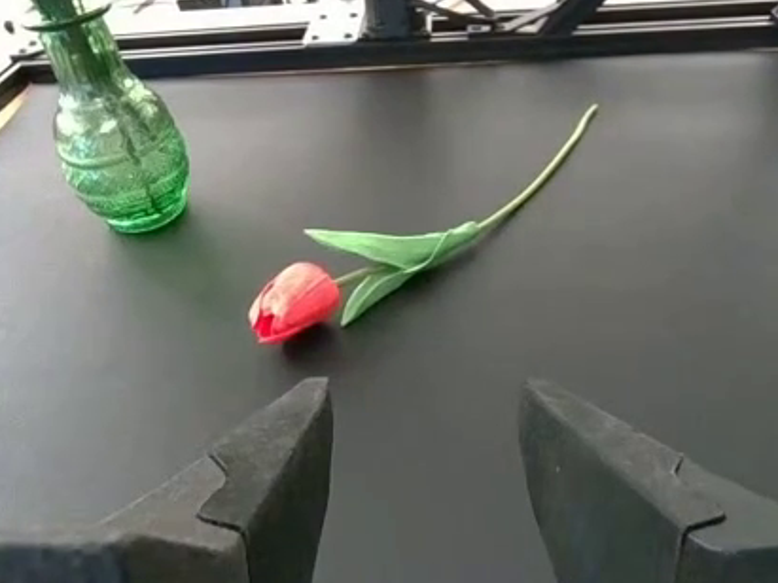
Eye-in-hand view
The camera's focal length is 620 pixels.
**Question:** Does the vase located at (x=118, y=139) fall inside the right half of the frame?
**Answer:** no

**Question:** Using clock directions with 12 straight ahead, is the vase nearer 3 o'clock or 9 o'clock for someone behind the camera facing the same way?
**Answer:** 9 o'clock

